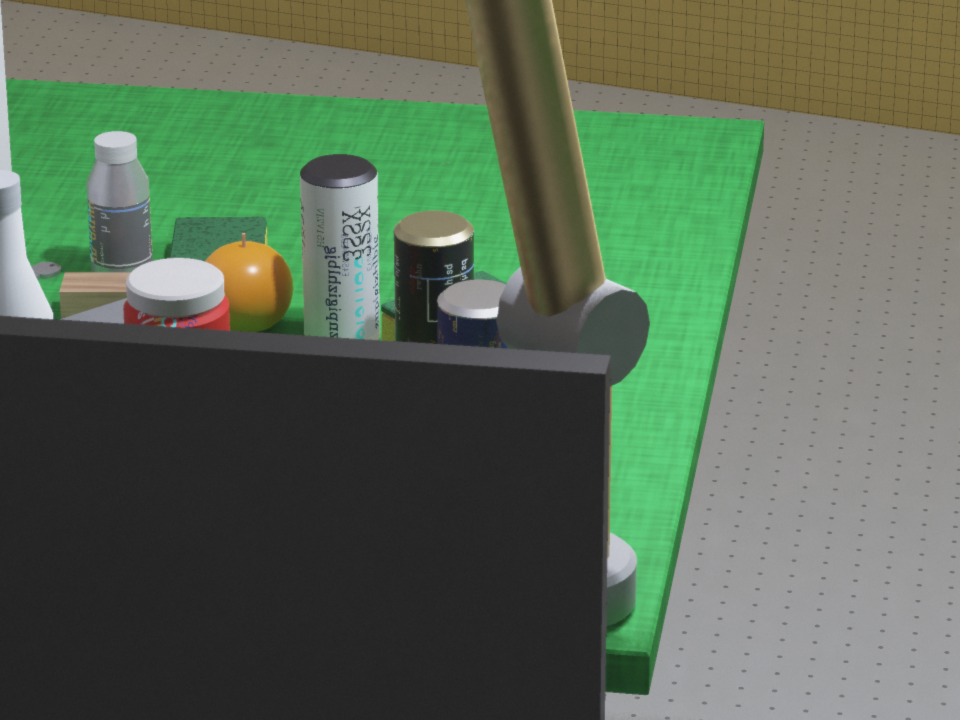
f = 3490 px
Distance between the bottle near (118, 206) and the can near (340, 247) please
A. 20 centimeters
B. 10 centimeters
C. 14 centimeters
Answer:
A.
In this picture, how far from the camera is the spot at (191, 325)?
A. 218 centimeters
B. 862 centimeters
C. 433 centimeters
D. 1714 centimeters
Answer:
A.
Estimate depth: the spot at (308, 148).
A. 158 centimeters
B. 858 centimeters
C. 488 centimeters
D. 278 centimeters
Answer:
D.
Not the pixel distance, the real one: how far is the spot at (181, 17) from the spot at (308, 148)?
A. 291 centimeters
B. 182 centimeters
C. 114 centimeters
D. 71 centimeters
Answer:
A.
In the actual world, the spot at (191, 325) is how far from the spot at (71, 541)?
A. 24 centimeters
B. 49 centimeters
C. 98 centimeters
Answer:
B.
Under 500 centimeters from the camera, the can near (340, 247)?
A. No
B. Yes
Answer:
B.
Given 100 centimeters, is the spot at (71, 541) nearer the camera than that?
A. Yes
B. No
Answer:
B.
